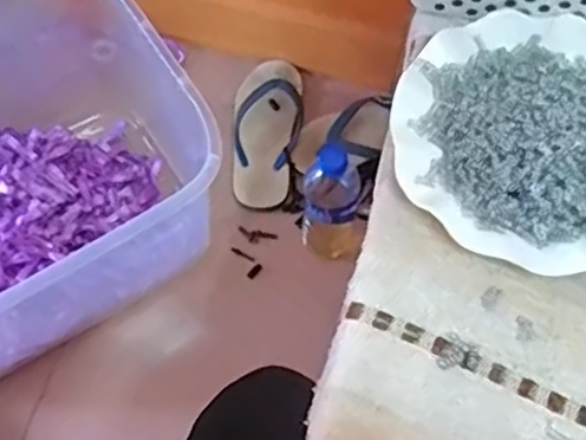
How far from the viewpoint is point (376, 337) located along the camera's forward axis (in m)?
0.43

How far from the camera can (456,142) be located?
46.0 cm

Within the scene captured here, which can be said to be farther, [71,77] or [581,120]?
[71,77]

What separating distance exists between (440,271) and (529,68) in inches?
5.69

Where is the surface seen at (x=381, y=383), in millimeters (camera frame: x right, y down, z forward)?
(50, 92, 416)

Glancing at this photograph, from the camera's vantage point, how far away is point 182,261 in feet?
3.10

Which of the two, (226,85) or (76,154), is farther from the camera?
(226,85)

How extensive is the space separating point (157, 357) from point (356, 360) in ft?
1.79

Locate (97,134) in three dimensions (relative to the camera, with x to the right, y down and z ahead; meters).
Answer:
(-0.273, -0.120, 1.026)

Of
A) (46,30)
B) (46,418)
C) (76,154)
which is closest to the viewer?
(46,418)

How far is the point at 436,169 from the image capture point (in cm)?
46.0

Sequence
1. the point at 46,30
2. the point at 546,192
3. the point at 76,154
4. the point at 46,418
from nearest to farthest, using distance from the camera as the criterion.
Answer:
the point at 546,192, the point at 46,418, the point at 76,154, the point at 46,30

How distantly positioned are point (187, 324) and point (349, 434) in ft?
1.84

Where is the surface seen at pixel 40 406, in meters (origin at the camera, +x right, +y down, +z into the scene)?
(-0.303, 0.224, 0.882)

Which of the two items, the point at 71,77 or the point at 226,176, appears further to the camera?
the point at 71,77

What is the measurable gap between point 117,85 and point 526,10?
2.300 ft

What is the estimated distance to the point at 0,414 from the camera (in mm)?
871

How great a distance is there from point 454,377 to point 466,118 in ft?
0.52

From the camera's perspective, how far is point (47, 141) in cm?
98.5

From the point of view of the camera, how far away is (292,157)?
101.7 centimetres

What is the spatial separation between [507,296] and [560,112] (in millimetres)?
112

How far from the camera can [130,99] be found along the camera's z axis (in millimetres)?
1045

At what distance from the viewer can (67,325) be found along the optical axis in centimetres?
89.1
